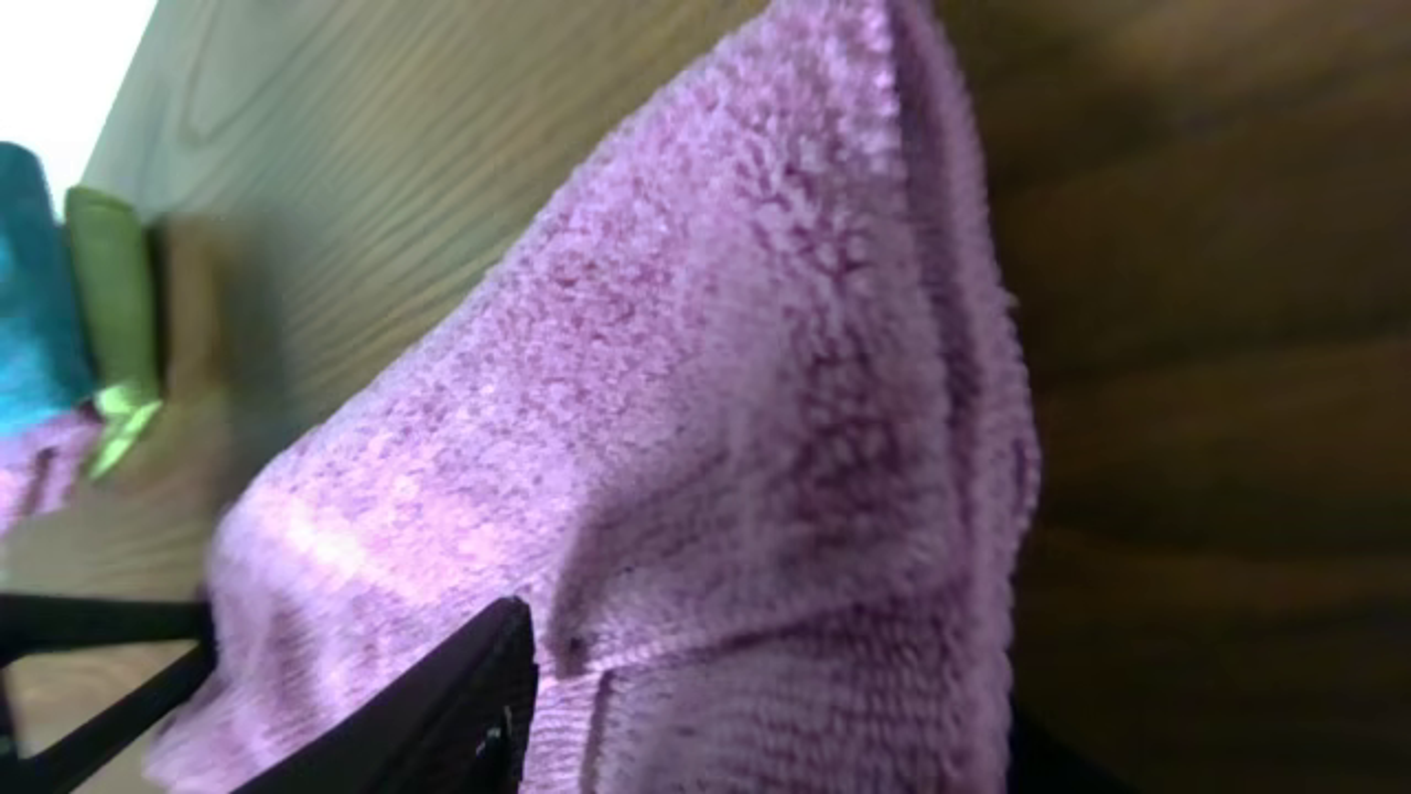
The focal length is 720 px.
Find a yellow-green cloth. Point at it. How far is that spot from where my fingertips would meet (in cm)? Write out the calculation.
Where the fingertips would meet: at (697, 656), depth ≈ 9.5 cm
Yellow-green cloth: at (104, 239), depth ≈ 33.9 cm
Ahead = object depth − fingertip depth = 33.9 − 9.5 = 24.4 cm
Right of the fingertips ≈ -28.4 cm
Down from the fingertips ≈ -10.9 cm
Distance = √(ahead² + right² + down²) = √(24.4² + (-28.4)² + (-10.9)²) = 39.0 cm
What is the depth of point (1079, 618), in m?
0.083
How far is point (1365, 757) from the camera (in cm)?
6.7
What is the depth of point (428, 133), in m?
0.185
